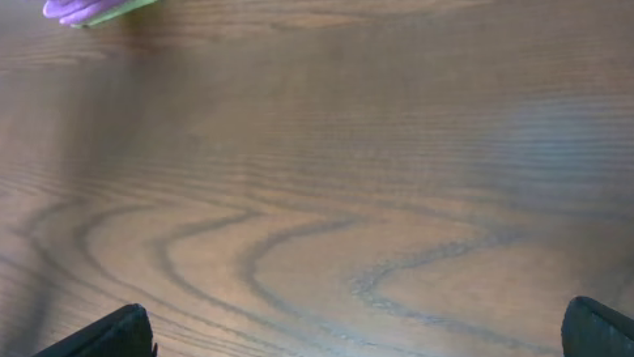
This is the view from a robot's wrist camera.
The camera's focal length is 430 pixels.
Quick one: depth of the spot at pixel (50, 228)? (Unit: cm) 45.6 cm
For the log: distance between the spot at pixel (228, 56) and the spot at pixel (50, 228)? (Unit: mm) 256 mm
